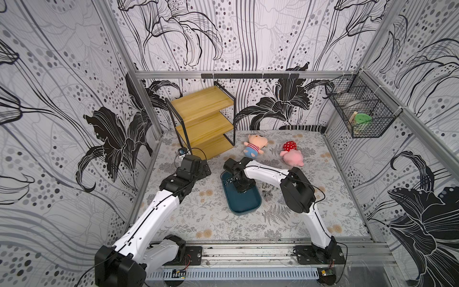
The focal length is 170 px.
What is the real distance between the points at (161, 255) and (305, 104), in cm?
108.2
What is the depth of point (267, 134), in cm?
122.2
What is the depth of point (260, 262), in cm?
74.3
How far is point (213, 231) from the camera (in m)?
0.820
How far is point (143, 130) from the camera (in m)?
1.063
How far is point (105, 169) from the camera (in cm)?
76.0
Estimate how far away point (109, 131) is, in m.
0.768
